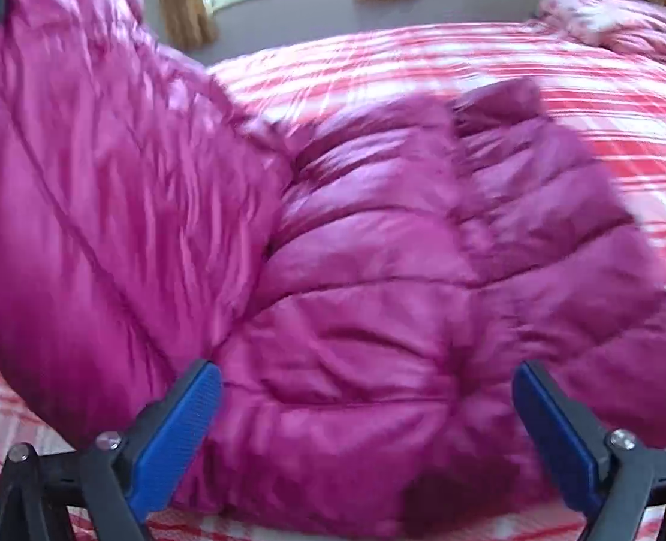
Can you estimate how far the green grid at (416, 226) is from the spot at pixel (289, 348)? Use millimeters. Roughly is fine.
There isn't a green grid in this view.
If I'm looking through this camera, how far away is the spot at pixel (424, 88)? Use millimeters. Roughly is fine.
Roughly 503mm from the viewpoint.
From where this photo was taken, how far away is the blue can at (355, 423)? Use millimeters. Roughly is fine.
I can't tell, because I don't see any blue can.
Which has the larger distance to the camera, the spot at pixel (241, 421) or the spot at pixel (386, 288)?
The spot at pixel (386, 288) sits farther back.
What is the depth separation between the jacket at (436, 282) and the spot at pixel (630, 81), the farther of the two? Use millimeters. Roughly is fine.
I'd say 232mm.
